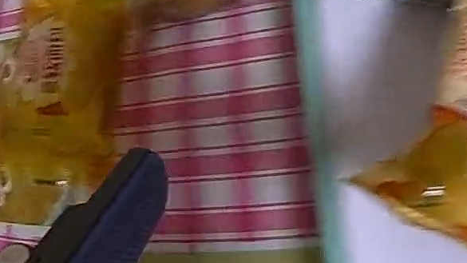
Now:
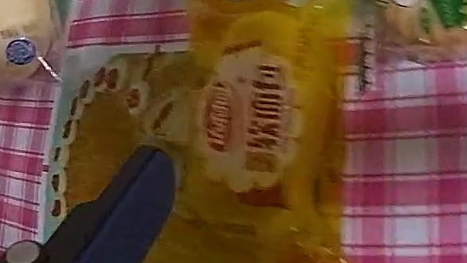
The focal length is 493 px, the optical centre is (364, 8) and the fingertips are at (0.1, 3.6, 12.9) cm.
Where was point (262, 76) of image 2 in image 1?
[51, 34]
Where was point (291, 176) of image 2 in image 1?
[69, 99]
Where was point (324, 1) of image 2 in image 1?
out of view
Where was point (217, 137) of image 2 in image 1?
[27, 74]
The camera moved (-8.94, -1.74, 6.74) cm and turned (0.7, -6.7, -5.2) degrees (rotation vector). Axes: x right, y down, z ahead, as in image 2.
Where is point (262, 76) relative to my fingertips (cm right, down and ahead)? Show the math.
Same point in image 1: (51, 34)
Lens distortion: too large to triangulate
Depth ≈ 13.8 cm
Right of the camera = (x - centre x) × depth / focal length = (262 - 364) × 13.8 / 493 = -2.9 cm
Down from the camera = (y - centre y) × depth / focal length = (76 - 8) × 13.8 / 493 = 1.9 cm
Offset = (right, down, depth) - fingertips = (-2.9, 1.9, 13.8) - (0.1, 3.6, 12.9) = (-3.0, -1.7, 0.9) cm
Between the fingers? maybe
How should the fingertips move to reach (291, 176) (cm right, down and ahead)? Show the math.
Same point in image 1: (69, 99)
Lens distortion: too large to triangulate
Depth ≈ 12.9 cm
Right of the camera ≈ -2.0 cm
Down from the camera ≈ 4.6 cm
Offset = (right, down, depth) - fingertips = (-2.0, 4.6, 12.9) - (0.1, 3.6, 12.9) = (-2.1, 1.0, 0.0) cm
Between the fingers? maybe
